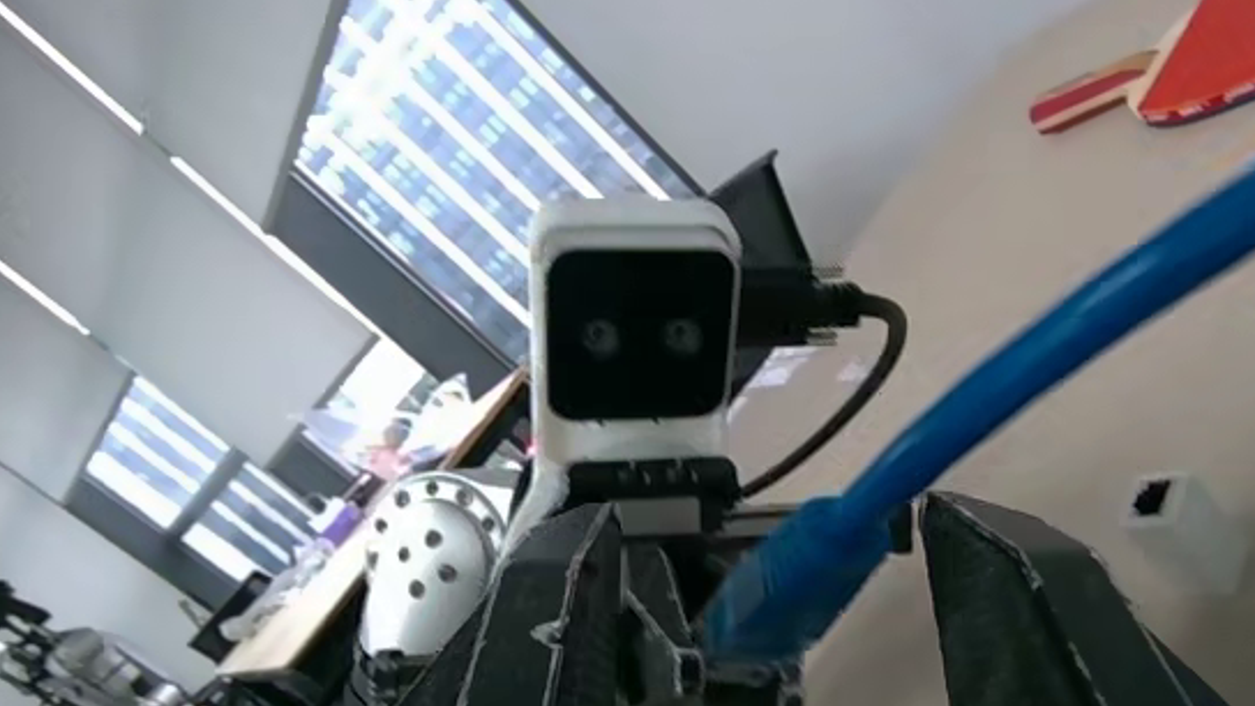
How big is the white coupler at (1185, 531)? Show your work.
Actual size ≈ 3.8 cm
Edge pixels: (1138, 484), (1237, 583)
Size in pixels = √((1237 - 1138)² + (583 - 484)²) = 140 px
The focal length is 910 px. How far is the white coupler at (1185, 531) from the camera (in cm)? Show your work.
Depth = focal length × actual size / size in pixels = 910 × 3.8 / 140 = 24.7 cm
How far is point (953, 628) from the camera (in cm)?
8.9
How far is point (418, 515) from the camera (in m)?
0.33
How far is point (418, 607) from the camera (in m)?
0.32
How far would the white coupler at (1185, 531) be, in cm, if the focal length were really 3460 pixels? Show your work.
Depth = focal length × actual size / size in pixels = 3460 × 3.8 / 140 = 93.9 cm
